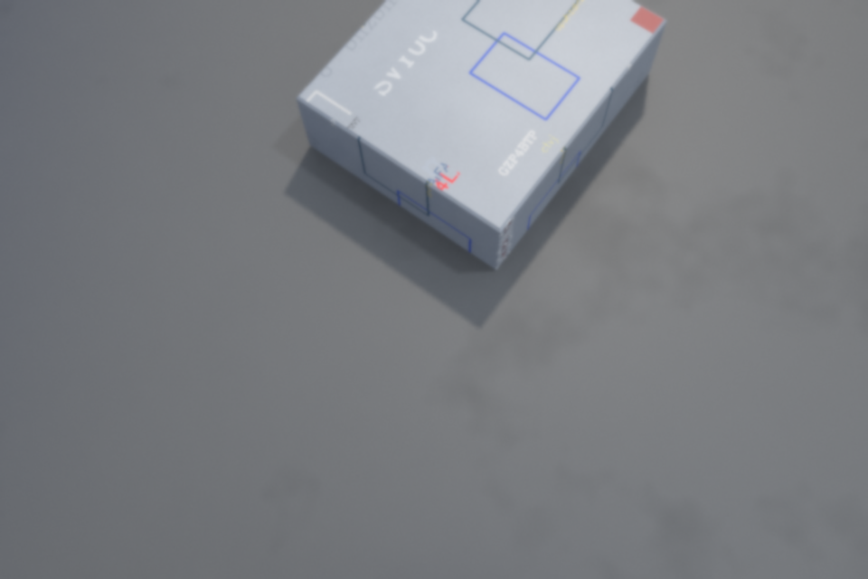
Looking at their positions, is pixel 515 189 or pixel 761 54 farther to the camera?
pixel 761 54

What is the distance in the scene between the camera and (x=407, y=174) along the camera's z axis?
0.261 m

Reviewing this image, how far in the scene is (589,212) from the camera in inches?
11.17

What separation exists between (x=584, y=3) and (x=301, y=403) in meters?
0.145

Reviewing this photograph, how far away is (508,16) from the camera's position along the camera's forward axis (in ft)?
0.907

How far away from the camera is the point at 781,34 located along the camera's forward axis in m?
0.305

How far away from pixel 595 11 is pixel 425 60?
0.174 ft

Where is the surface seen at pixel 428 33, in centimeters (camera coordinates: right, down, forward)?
(-0.2, -7.6, 27.5)

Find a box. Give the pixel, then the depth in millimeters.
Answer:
(478, 105), 266 millimeters

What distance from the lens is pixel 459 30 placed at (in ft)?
0.902

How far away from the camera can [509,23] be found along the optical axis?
27.6 cm

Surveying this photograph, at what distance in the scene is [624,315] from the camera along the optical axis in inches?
10.69

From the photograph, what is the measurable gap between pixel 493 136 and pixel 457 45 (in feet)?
0.105

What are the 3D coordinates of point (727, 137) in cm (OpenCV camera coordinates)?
(9.2, -4.8, 29.2)

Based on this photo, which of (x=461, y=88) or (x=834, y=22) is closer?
(x=461, y=88)

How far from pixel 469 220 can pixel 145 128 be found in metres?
0.114

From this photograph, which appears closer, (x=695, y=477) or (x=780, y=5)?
(x=695, y=477)

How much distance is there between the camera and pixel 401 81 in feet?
0.883
